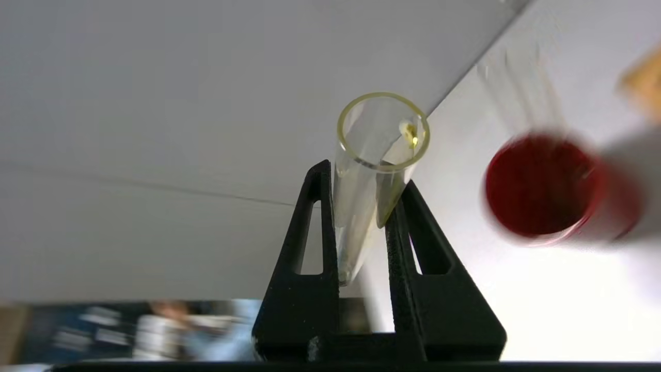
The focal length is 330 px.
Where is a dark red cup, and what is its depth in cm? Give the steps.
Pixel: (563, 197)
Edges: (493, 158), (623, 234)
Apparent size = √((623 - 493)² + (234 - 158)²) = 151 px
Real size ≈ 11.2 cm
Depth = focal length × real size / apparent size = 330 × 11.2 / 151 = 24.5 cm
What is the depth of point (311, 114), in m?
0.43
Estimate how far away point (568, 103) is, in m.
0.31
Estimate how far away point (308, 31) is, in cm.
34.4
